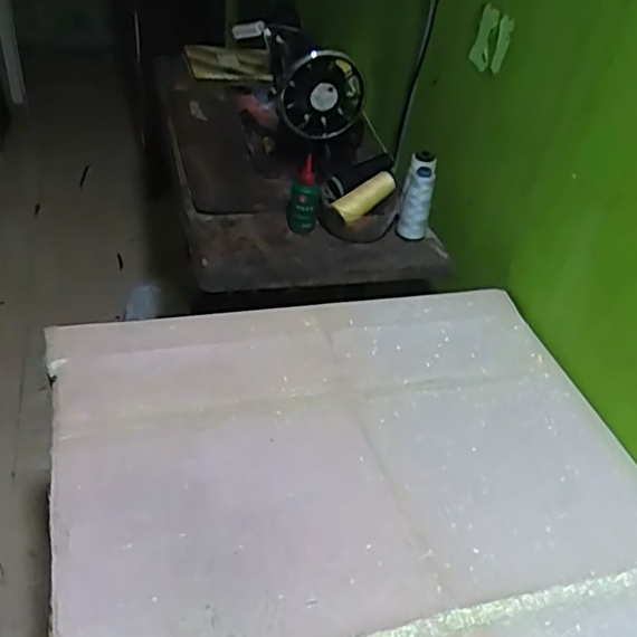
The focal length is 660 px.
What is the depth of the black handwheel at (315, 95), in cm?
101.3
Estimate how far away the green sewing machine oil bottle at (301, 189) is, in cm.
98.7
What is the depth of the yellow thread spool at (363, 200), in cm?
100.5
